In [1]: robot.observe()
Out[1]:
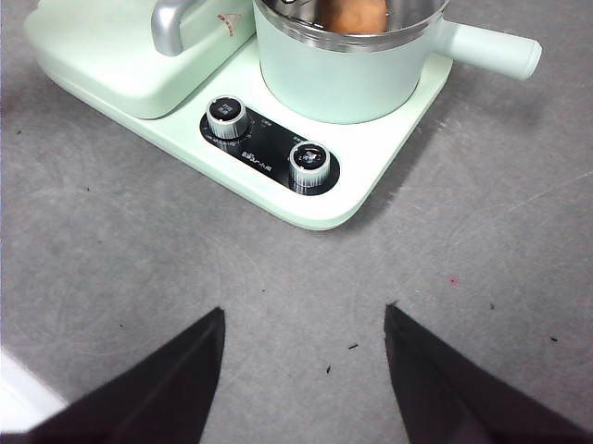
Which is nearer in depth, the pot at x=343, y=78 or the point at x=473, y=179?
The pot at x=343, y=78.
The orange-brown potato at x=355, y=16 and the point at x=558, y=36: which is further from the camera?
The point at x=558, y=36.
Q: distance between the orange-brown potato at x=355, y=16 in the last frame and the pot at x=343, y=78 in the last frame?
Roughly 5.1 centimetres.
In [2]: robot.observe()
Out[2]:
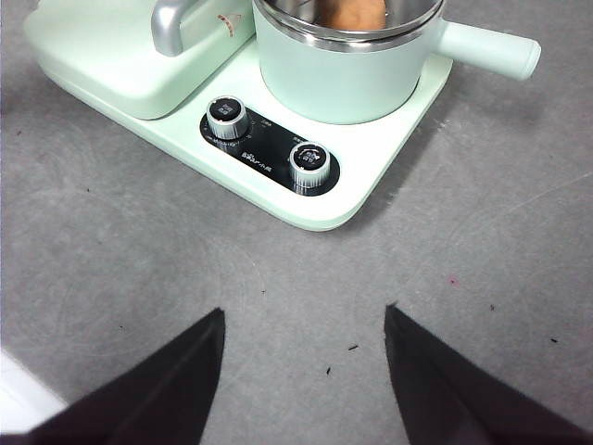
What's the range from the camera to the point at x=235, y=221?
Roughly 38.6 centimetres.
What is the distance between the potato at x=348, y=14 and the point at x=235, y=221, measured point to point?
Roughly 19.8 centimetres.
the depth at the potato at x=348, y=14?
Roughly 32.9 centimetres.
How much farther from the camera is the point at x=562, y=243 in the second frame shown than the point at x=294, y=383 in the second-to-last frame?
5.9 centimetres.
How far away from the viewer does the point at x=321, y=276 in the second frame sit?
Roughly 36.3 centimetres.
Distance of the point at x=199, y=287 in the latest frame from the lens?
Roughly 35.6 centimetres.
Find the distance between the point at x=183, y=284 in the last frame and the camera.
Roughly 35.8 centimetres.
